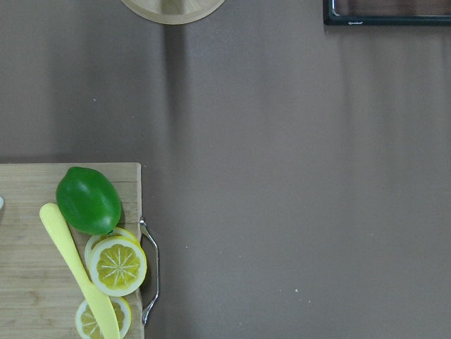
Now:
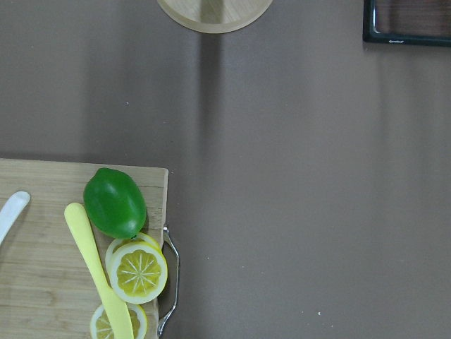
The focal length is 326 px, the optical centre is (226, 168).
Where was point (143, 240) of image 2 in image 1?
[120, 234]
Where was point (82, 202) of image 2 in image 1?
[56, 202]
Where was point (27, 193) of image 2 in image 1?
[0, 197]
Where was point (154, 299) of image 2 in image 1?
[136, 290]
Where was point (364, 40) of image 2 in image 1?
[325, 23]
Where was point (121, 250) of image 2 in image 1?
[99, 246]
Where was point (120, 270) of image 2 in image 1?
[100, 265]
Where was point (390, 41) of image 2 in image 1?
[349, 23]
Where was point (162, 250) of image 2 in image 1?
[140, 243]
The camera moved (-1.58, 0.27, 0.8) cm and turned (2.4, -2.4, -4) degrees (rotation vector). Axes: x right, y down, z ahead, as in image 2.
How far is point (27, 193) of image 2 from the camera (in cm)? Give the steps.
In image 1: (0, 197)
Lens distortion: small
With the camera's turn undone = (0, 197) rotated by (-2.4, 2.4, 4) degrees = (17, 195)
Parallax in x = 17 − 27 = -10 px
Pixels from centre = 17 − 226 = -209 px
Depth = (focal length × move right − pixels from centre × move ahead) / parallax = (326 × (-1.58) − (-209) × 0.8) / (-10) = (-515.08 − (-167.2)) / (-10) = -347.88 / (-10) = 34.8 cm
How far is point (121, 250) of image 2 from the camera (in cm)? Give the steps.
In image 1: (99, 246)
Lens distortion: small
With the camera's turn undone = (99, 246) rotated by (-2.4, 2.4, 4) degrees = (108, 251)
Parallax in x = 108 − 121 = -13 px
Pixels from centre = 108 − 226 = -118 px
Depth = (focal length × move right − pixels from centre × move ahead) / parallax = (326 × (-1.58) − (-118) × 0.8) / (-13) = (-515.08 − (-94.4)) / (-13) = -420.68 / (-13) = 32.4 cm
